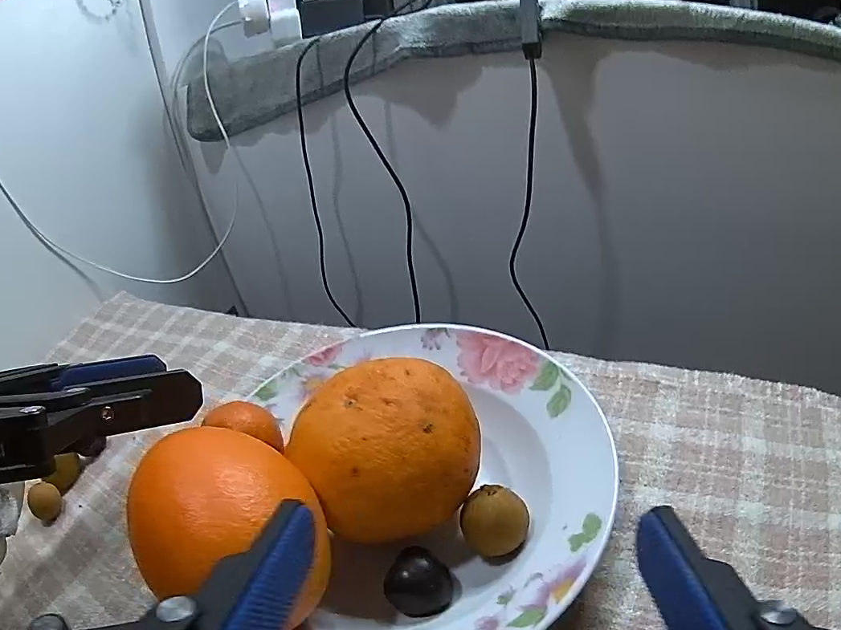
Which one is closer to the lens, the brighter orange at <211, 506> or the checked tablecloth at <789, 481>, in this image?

brighter orange

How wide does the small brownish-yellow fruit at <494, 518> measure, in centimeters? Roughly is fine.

3

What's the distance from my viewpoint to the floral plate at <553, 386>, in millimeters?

212

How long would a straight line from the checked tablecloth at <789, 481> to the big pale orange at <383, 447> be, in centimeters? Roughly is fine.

18

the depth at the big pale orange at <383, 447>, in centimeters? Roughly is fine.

16

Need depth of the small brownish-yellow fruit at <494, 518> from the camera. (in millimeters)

167

